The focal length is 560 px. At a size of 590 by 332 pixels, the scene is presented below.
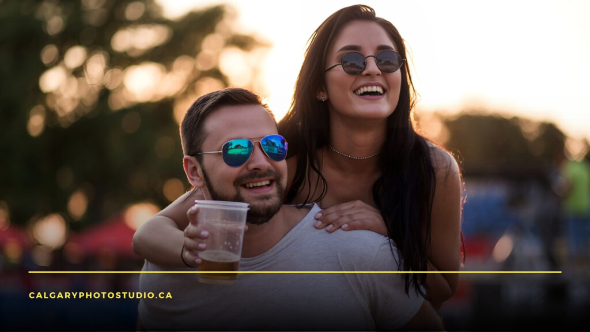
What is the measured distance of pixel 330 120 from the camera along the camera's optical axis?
9.83 feet

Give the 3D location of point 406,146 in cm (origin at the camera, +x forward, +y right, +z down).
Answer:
(274, 55, -9)

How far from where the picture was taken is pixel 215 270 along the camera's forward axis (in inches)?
79.6

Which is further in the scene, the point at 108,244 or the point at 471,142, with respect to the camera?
the point at 471,142

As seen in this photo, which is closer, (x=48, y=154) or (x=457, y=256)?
(x=457, y=256)

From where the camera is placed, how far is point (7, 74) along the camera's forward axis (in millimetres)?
14430

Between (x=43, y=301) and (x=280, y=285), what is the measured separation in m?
5.37

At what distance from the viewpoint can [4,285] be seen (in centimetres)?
1157

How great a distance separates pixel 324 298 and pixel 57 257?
12.8 metres

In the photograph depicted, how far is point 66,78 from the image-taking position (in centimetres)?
1477

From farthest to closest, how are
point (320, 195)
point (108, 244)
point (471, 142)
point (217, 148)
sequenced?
point (471, 142) > point (108, 244) > point (320, 195) > point (217, 148)

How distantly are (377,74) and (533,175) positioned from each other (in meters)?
12.1

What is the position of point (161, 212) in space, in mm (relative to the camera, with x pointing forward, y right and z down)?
(2699, -645, 224)

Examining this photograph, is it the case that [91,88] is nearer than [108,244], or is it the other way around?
[108,244]

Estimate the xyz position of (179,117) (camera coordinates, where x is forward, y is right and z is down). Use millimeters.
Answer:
(15914, -3293, -1371)

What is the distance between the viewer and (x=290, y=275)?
2232 mm

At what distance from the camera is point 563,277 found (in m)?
8.41

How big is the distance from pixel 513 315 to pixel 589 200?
273 centimetres

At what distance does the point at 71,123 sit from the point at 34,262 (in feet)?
12.4

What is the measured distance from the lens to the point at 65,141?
1462 centimetres

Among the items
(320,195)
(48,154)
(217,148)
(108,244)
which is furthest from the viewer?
(48,154)

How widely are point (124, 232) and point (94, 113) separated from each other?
4.08m

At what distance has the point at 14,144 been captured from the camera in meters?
14.0
